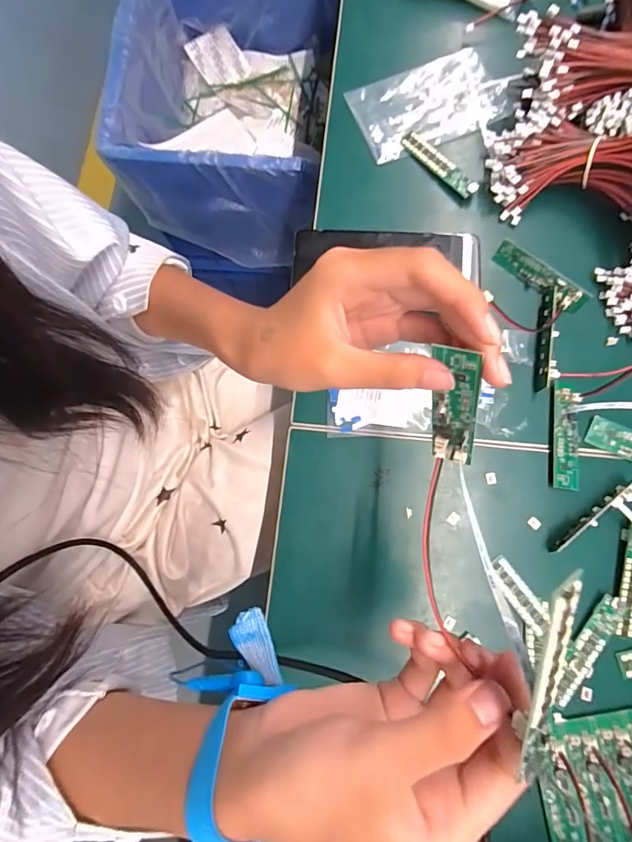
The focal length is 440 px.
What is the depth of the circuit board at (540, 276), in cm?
36.2
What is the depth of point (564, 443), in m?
0.331
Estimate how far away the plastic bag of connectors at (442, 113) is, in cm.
39.9
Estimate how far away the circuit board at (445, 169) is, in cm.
38.7
